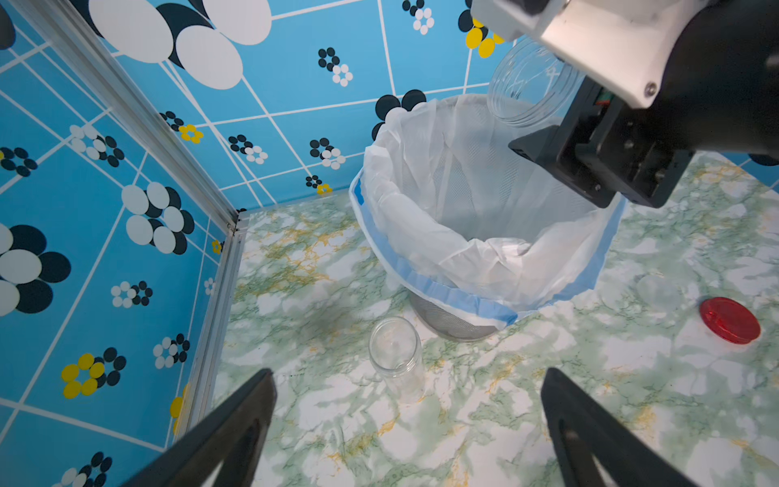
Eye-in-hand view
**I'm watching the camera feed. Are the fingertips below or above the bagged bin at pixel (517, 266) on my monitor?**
In the frame, the fingertips are below the bagged bin at pixel (517, 266).

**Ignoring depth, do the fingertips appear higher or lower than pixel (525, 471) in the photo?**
In the photo, the fingertips appear higher than pixel (525, 471).

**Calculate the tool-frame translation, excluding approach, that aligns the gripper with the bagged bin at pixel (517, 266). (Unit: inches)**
In the end effector's frame, pointing the fingers straight at the bagged bin at pixel (517, 266) calls for a shift of 3.6in to the right and 1.3in down.

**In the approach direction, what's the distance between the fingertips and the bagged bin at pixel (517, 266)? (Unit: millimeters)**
Counting only the direction the gripper points, the bagged bin at pixel (517, 266) is ahead of the jaw tips by 117mm.

